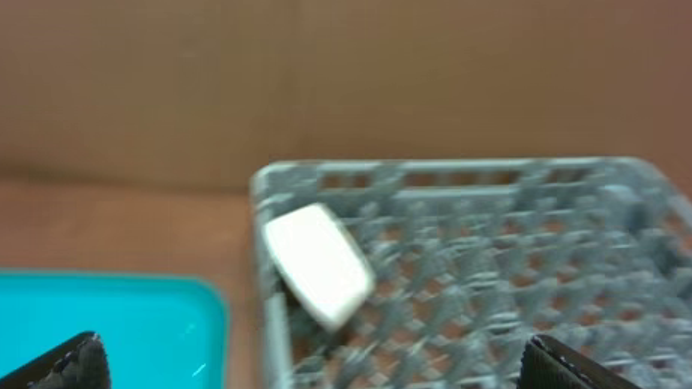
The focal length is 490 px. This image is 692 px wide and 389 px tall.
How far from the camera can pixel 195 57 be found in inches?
18.68

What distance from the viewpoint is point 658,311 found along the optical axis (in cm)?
56.6

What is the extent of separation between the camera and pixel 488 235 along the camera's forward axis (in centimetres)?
60.2

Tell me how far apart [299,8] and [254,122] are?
0.143m

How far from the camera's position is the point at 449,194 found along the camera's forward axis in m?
0.590

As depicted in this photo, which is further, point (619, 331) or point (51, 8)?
point (619, 331)

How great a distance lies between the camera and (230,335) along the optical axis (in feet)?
1.568

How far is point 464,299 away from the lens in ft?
1.762

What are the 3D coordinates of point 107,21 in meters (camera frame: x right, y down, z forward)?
(-0.225, -0.163, 0.439)

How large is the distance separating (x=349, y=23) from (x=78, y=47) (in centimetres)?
26.5

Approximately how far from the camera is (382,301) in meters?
0.518

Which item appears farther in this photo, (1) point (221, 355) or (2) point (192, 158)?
(2) point (192, 158)

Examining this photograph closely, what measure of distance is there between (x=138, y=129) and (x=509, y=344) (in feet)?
1.499

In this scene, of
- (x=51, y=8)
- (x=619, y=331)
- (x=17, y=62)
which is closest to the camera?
(x=51, y=8)

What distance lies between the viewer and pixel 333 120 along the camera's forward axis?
0.546 meters

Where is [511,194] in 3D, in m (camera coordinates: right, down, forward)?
(0.202, 0.000, 0.614)

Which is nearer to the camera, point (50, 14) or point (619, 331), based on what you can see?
point (50, 14)

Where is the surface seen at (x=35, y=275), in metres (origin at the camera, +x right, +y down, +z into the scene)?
(-0.313, 0.082, 0.470)

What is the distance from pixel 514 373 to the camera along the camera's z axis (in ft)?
1.582

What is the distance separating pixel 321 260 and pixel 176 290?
0.599 ft

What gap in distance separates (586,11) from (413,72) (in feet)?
0.565

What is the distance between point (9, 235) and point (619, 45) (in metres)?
0.683

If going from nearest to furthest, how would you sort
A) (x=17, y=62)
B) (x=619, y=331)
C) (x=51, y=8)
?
(x=51, y=8) < (x=17, y=62) < (x=619, y=331)
